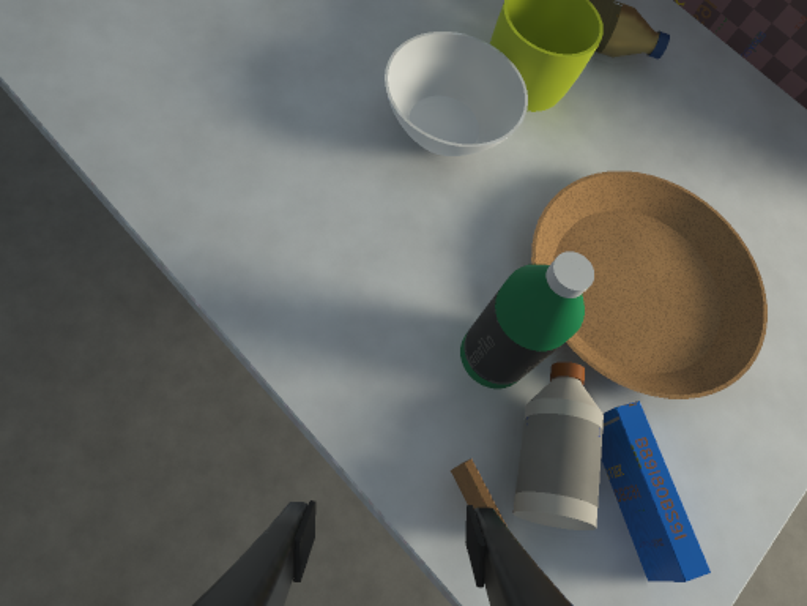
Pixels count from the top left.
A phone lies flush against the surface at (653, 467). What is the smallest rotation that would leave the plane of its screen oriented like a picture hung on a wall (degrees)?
90
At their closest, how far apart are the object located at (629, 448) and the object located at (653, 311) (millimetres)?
20
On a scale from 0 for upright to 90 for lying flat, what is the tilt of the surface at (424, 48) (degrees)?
22
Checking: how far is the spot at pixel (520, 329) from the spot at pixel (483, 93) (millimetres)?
337
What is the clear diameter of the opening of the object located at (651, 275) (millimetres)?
246
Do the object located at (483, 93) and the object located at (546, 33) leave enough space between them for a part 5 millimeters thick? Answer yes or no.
Yes
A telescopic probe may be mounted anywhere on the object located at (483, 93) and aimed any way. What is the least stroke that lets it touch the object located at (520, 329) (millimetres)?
158
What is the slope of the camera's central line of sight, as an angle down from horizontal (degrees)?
64
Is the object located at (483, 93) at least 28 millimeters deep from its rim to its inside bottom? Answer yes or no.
Yes
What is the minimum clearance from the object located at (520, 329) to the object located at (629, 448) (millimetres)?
72
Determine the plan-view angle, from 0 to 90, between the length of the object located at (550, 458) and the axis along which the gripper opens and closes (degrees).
80
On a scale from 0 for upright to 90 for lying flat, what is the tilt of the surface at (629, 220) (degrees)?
89
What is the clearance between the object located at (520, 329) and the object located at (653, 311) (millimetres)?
21
